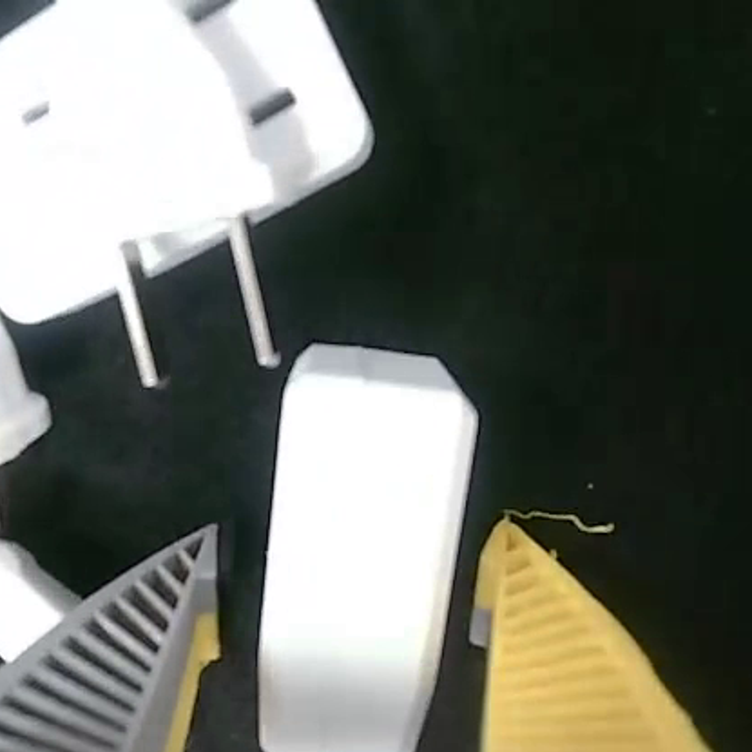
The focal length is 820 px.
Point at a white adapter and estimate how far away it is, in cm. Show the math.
Pixel: (379, 426)
Edges: (266, 560), (450, 580)
Size in pixels = sqrt((450 - 266)**2 + (580 - 560)**2) = 185 px
True size ~ 2.1 cm
Distance = focal length * true size / size in pixels = 820 * 2.1 / 185 = 9.3 cm
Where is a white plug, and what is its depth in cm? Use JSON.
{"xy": [0, 589], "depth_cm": 10.8}
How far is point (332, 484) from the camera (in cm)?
9.1
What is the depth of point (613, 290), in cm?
10.9
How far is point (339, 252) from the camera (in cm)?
11.0
